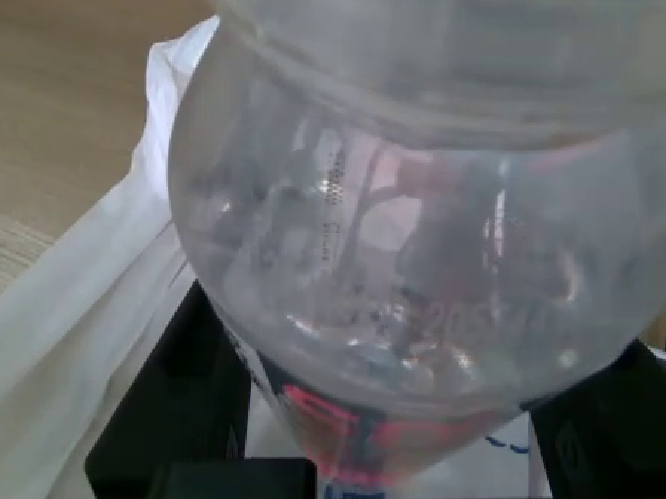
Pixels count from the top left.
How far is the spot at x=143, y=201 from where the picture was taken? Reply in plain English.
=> Roughly 26.6 cm.
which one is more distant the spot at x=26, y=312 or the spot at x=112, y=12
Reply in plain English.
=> The spot at x=112, y=12, I'd say.
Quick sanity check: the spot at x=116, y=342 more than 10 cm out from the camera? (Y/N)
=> Y
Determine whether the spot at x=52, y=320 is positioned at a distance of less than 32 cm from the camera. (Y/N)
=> Y
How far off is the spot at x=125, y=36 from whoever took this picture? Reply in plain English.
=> About 41.0 cm.
